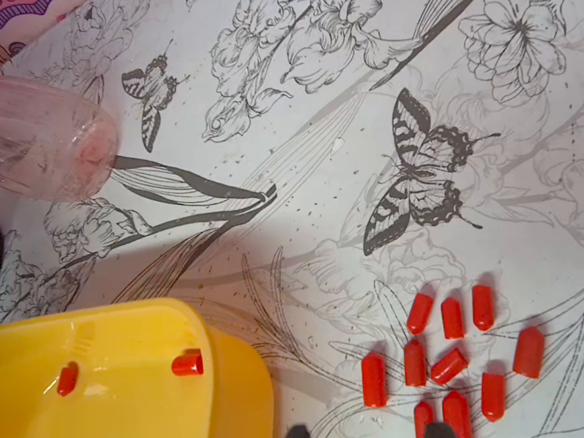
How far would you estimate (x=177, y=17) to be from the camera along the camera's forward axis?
1.364ft

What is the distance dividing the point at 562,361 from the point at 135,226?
1.048 ft

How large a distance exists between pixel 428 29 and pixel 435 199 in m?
0.098

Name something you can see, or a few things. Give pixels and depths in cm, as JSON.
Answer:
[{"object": "screw protection sleeves", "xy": [450, 362], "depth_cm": 20.5}]

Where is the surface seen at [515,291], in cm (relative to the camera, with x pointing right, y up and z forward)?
(10.5, -3.1, 19.9)

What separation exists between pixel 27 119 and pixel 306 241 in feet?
0.794

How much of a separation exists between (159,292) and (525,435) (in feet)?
0.852

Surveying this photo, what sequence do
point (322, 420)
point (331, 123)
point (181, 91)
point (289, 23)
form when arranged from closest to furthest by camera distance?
point (322, 420) < point (331, 123) < point (289, 23) < point (181, 91)

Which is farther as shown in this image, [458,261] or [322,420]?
[322,420]

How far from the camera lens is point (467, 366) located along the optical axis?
205mm

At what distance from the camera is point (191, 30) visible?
1.304 ft

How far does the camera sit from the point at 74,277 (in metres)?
0.428

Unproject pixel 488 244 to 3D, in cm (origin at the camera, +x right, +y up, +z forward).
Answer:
(9.7, -1.2, 21.0)

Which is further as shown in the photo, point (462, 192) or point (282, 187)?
point (282, 187)

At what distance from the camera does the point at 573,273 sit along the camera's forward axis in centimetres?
18.5

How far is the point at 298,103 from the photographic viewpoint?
306 mm

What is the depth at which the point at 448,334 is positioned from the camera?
208mm

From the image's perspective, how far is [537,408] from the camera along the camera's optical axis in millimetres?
186
